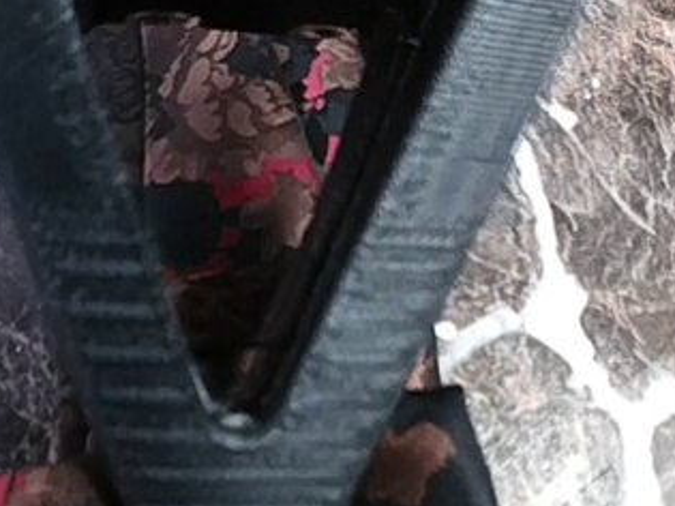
Could you check which is nearer to the camera, the point at [451, 31] or the point at [635, 397]?
Answer: The closer one is the point at [451, 31].
Depth-wise, the point at [493, 307] or the point at [91, 335]: which comes first?
Answer: The nearer one is the point at [91, 335].
The point at [451, 31] and the point at [558, 228]: distance in centimetres?
Answer: Roughly 10.0 cm in a straight line.
Is the point at [671, 39] at less than 40 cm from the camera? True or false?
Answer: True.
Quick check: how far is the point at [493, 307] from the point at [671, 39] in centimetres?
Answer: It comes to 11.6 cm.
distance camera the point at [558, 228]
Report lengths in centimetres.
Answer: That's 15.1 cm.
Estimate the true distance between the point at [91, 335] and the point at [635, 397]. Report lengths in centimetres.
Answer: Close to 10.6 cm.
What depth would a depth sensor at the camera report for the point at [543, 206] in centimetres?
Answer: Around 15.4 cm.
